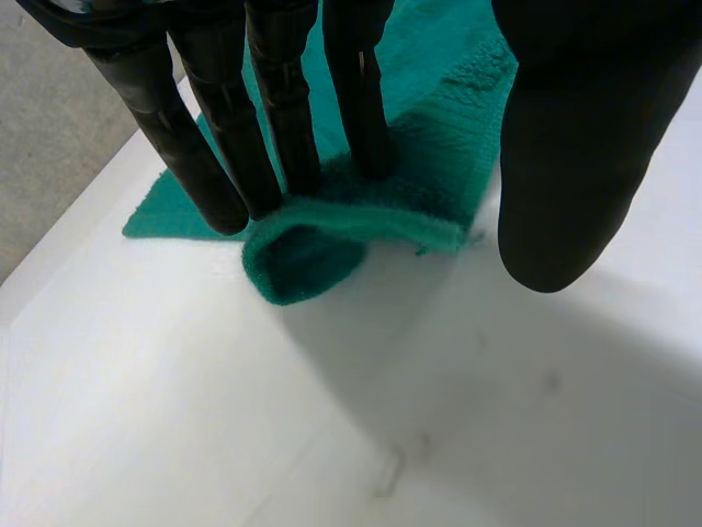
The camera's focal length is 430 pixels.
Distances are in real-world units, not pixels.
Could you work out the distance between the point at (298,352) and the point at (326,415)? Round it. 0.03 metres.
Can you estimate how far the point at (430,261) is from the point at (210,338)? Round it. 0.12 metres.
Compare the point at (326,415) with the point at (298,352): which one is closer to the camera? The point at (326,415).
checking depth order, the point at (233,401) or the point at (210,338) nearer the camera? The point at (233,401).
